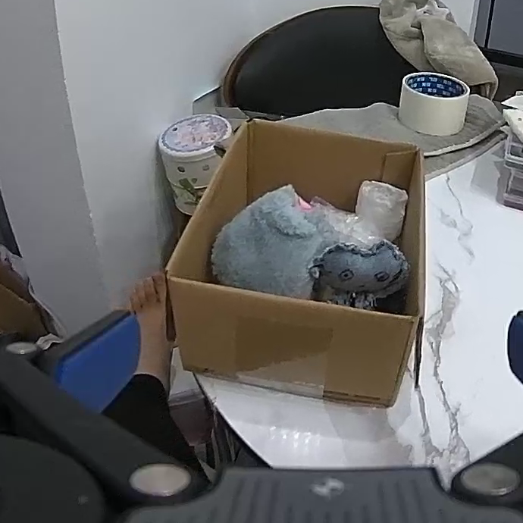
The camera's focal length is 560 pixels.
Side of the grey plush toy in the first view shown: right.
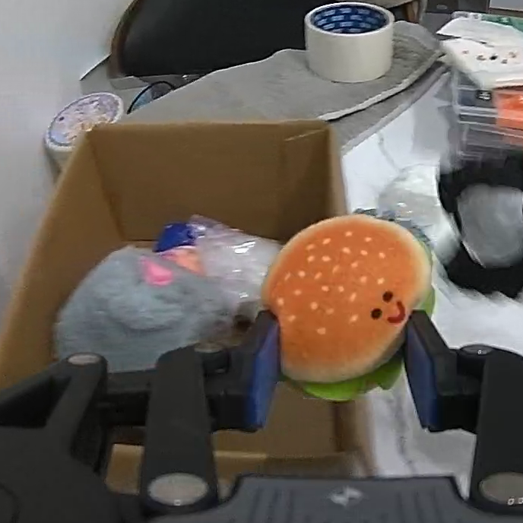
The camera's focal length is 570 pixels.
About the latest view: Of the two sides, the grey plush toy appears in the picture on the left.
